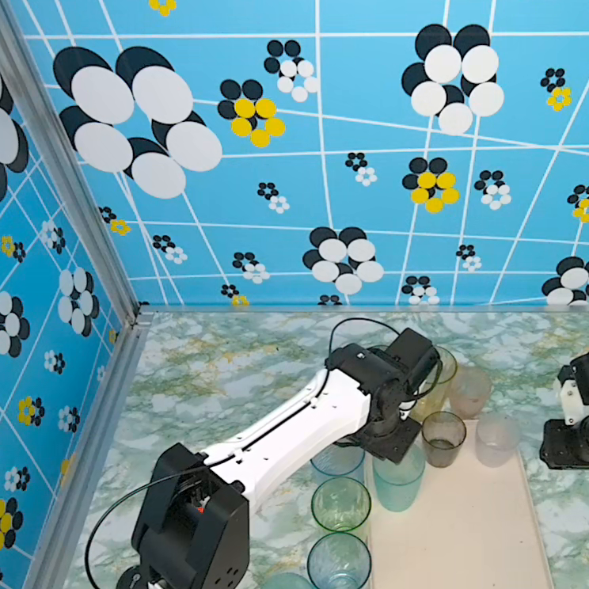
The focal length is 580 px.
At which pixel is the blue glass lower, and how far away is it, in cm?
(338, 570), 86.0 cm
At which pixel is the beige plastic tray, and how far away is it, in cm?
(452, 571), 87.7 cm
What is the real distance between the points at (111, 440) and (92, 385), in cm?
15.2
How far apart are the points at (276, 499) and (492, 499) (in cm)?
35.3
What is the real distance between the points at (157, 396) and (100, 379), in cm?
16.7
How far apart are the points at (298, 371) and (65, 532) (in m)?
0.477
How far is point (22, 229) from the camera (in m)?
0.925
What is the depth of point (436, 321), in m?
1.210
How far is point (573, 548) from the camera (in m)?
0.906
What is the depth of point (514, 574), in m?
0.873
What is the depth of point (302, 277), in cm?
121.3
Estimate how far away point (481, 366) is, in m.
1.135
